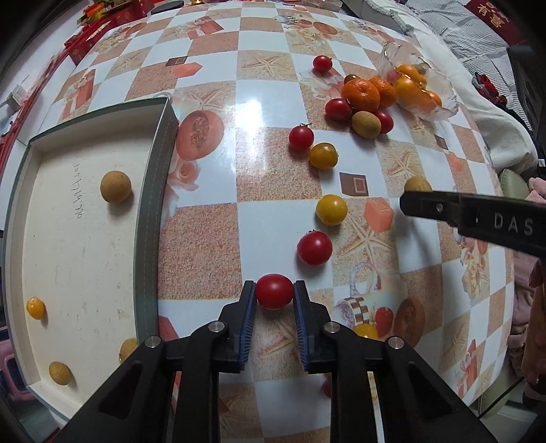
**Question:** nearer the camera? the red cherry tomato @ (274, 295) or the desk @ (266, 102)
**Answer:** red cherry tomato

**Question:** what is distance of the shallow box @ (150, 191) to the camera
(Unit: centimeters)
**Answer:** 11.4

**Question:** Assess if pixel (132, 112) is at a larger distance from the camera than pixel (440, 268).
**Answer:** No.

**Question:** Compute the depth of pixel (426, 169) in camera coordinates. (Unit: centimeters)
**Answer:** 17.6

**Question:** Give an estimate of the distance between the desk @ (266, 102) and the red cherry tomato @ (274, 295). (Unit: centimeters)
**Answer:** 16.0

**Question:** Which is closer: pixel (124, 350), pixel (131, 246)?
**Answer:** pixel (124, 350)

